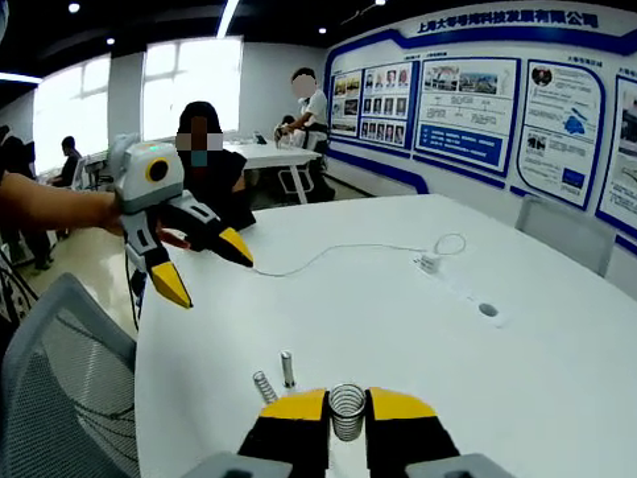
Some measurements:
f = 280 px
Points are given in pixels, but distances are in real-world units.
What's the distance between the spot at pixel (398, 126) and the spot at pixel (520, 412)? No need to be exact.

3.3m.

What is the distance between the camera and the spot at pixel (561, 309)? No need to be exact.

0.4m.

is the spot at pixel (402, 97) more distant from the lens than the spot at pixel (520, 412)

Yes.

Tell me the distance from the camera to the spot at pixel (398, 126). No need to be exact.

3.0m.

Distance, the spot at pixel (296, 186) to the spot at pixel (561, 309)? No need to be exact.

2.2m.

